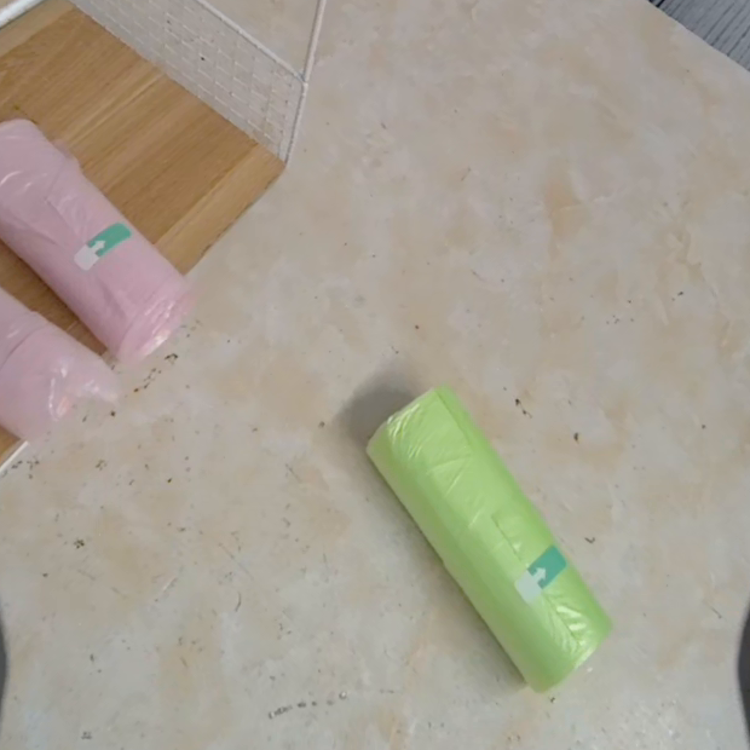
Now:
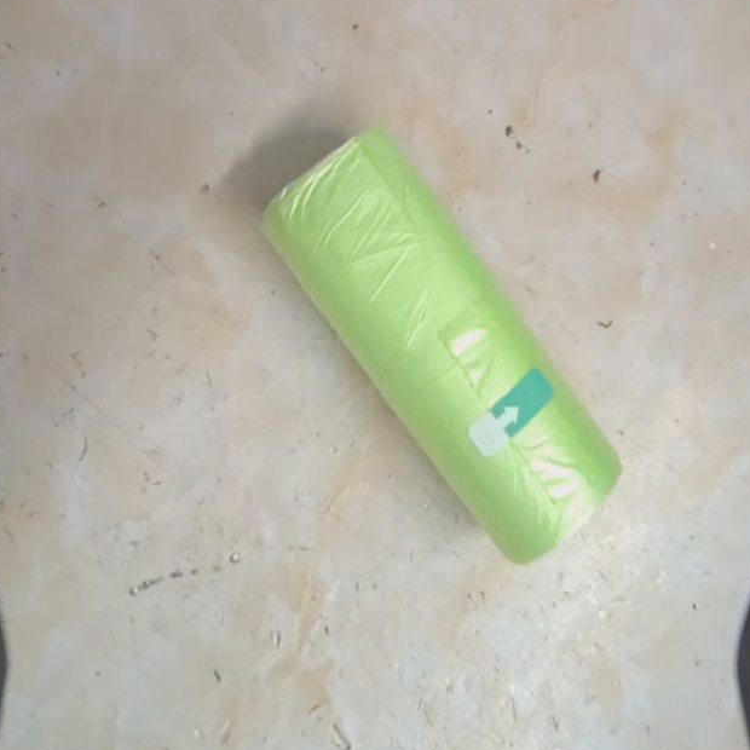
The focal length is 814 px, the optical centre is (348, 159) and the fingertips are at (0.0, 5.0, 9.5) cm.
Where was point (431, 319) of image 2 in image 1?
[486, 507]
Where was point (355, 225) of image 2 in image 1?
[436, 442]
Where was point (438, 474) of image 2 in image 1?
[486, 631]
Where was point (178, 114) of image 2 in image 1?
[305, 373]
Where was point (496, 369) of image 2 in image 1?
[529, 543]
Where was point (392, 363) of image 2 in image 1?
[458, 540]
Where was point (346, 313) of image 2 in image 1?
[427, 505]
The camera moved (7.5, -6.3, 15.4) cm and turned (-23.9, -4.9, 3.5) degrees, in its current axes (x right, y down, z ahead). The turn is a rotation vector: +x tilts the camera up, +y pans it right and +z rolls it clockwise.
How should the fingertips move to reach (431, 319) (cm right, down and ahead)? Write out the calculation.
Same point in image 1: (486, 507)
Lens distortion: small, but non-square pixels can throw off triangulation
Estimated depth ≈ 24.1 cm
Right of the camera ≈ 2.5 cm
Down from the camera ≈ 4.4 cm
From the fingertips = (right, down, depth) - fingertips = (2.5, 4.4, 24.1) - (0.0, 5.0, 9.5) = (2.5, -0.6, 14.6) cm
Would the fingertips close on that exact spot? no
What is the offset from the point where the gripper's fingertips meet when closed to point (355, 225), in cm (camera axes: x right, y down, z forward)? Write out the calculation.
Same point in image 1: (436, 442)
Lens distortion: small
With the camera's turn undone = (436, 442) rotated by (23.9, 4.9, -3.5) degrees = (508, 85)
Shift in x = 508 - 355 = 153 px
Pixels from centre = 508 - 348 = 160 px
Depth = (focal length × move right - pixels from centre × move ahead) / shift = (814 × 7.5 - 160 × 15.4) / 153 = (6105 - 2464) / 153 = 3641 / 153 = 23.8 cm
Right of the camera = (x - centre x) × depth / focal length = (355 - 348) × 23.8 / 814 = 0.2 cm
Down from the camera = (y - centre y) × depth / focal length = (225 - 159) × 23.8 / 814 = 1.9 cm
From the fingertips = (right, down, depth) - fingertips = (0.2, 1.9, 23.8) - (0.0, 5.0, 9.5) = (0.2, -3.1, 14.3) cm
Would the fingertips close on that exact spot? no
